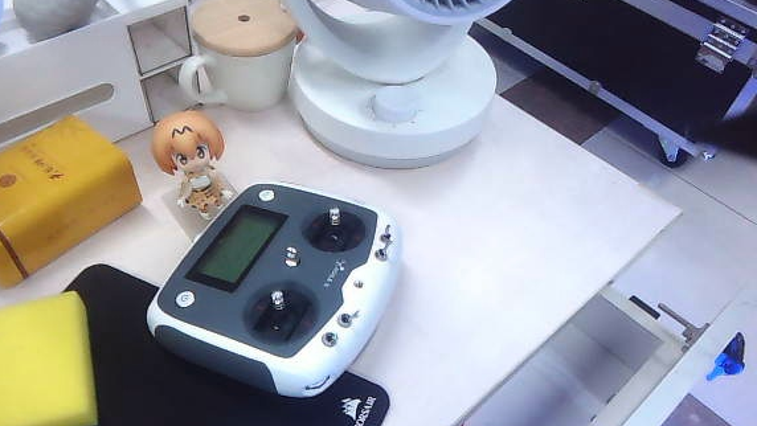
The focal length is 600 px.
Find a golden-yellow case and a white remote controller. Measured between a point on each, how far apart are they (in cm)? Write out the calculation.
Golden-yellow case: at (36, 196), depth ≈ 46.5 cm
White remote controller: at (274, 283), depth ≈ 43.4 cm
Difference in the image plane ≈ 19.8 cm
Depth difference = 46.5 - 43.4 = 3.1 cm
Straight-line distance = sqrt(difference in the image plane^2 + depth difference^2) = sqrt(19.8^2 + 3.1^2) = 20.0 cm
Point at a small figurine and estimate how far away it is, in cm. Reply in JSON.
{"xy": [193, 155], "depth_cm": 47.8}
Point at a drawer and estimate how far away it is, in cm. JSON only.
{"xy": [571, 408], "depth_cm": 62.3}
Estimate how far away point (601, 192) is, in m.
0.586
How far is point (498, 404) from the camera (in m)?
0.620
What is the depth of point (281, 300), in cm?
42.1
